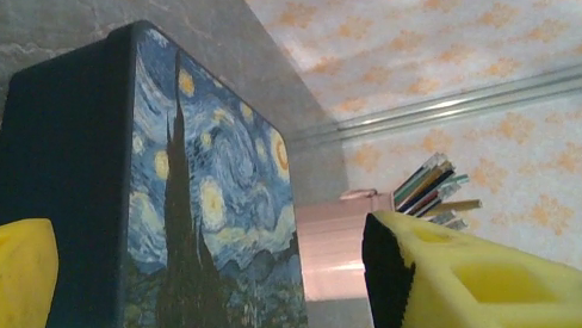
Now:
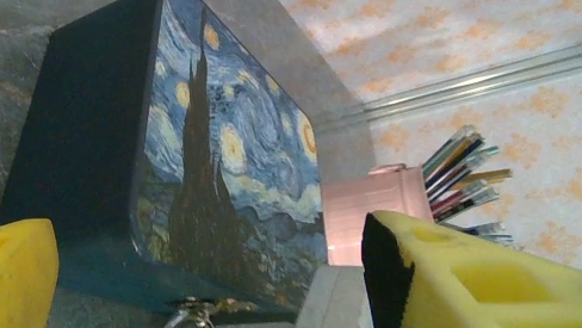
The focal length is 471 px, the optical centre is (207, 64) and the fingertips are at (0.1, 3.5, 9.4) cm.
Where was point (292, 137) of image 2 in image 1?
[267, 163]
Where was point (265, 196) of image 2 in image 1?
[245, 241]
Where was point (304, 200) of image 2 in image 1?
[280, 226]
